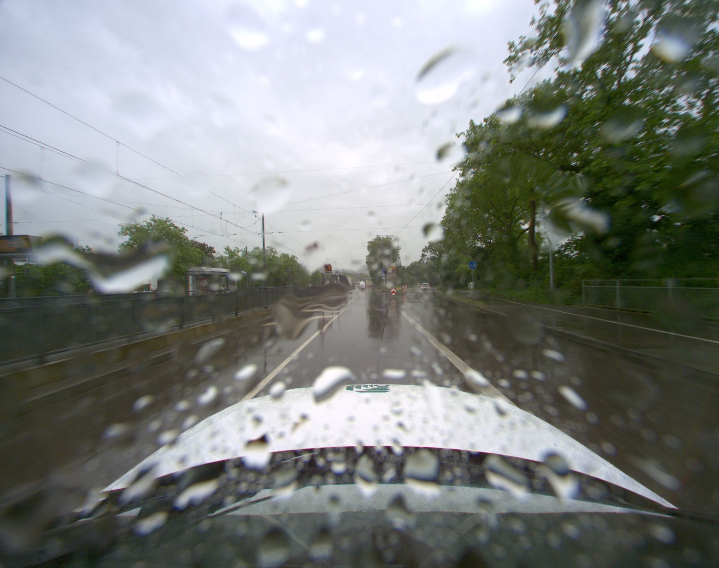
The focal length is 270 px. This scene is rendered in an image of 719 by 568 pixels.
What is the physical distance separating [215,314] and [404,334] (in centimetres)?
2284

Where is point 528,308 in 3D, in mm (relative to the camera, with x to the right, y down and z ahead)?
(8019, 1255, 13126)

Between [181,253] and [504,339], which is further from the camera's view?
[181,253]

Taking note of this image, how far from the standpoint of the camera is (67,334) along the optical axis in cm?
427

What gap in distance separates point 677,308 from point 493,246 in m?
26.0

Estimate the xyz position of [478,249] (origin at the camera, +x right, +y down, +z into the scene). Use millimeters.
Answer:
(15980, -4602, 37763)

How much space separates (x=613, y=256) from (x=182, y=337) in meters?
17.0

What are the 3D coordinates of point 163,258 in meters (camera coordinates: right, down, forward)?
(-28.51, -3.33, 38.18)

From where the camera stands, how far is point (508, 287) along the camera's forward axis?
81.1ft

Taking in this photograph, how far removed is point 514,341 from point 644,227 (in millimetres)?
10992

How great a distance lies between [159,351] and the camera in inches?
222

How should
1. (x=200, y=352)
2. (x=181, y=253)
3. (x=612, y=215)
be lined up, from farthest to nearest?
(x=181, y=253) → (x=612, y=215) → (x=200, y=352)

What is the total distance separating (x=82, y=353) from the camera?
4.42 meters

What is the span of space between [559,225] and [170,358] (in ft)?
91.3

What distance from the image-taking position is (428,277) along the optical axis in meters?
28.6

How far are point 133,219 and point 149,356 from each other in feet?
143

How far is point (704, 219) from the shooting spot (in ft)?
30.9

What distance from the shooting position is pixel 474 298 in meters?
22.8

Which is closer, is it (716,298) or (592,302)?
(716,298)

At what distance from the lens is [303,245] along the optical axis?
28.1 m

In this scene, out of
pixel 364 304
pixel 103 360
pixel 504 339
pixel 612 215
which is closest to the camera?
pixel 103 360

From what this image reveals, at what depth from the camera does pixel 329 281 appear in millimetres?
32753

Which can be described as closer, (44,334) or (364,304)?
(44,334)
